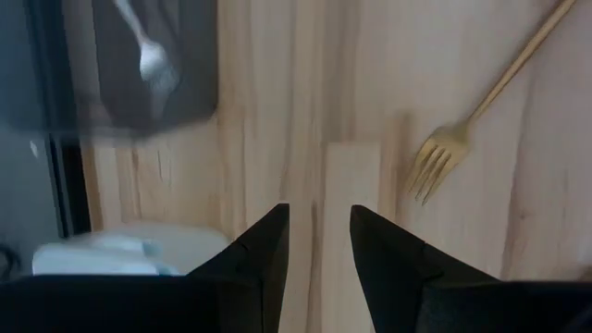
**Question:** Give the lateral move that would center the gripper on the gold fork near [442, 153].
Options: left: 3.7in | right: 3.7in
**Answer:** right: 3.7in

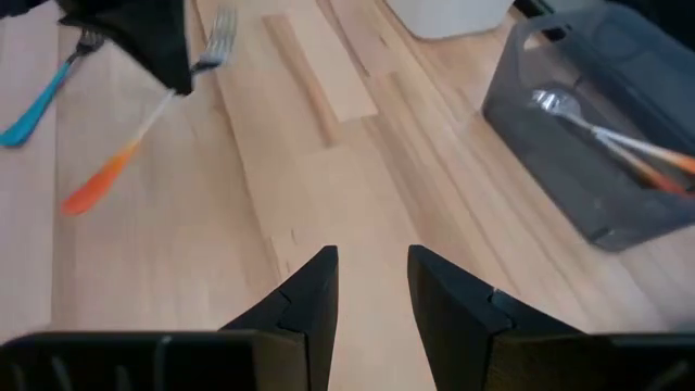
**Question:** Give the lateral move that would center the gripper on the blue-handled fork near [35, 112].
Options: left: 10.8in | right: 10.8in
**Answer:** left: 10.8in

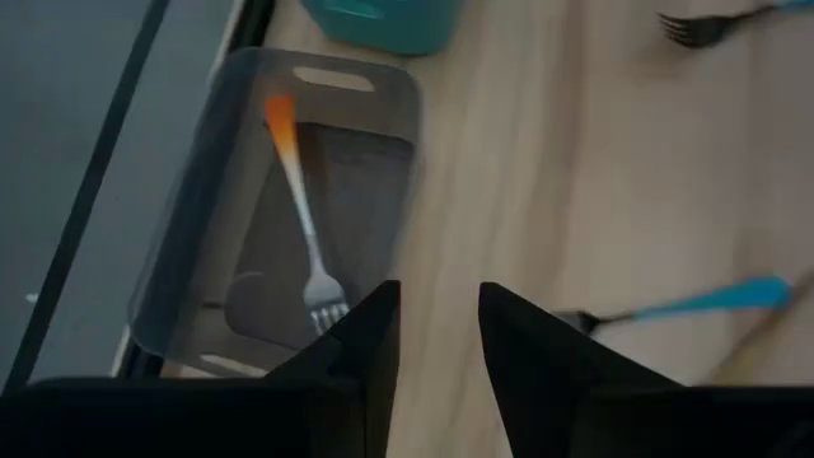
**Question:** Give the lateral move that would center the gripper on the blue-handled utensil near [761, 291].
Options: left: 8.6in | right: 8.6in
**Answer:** right: 8.6in

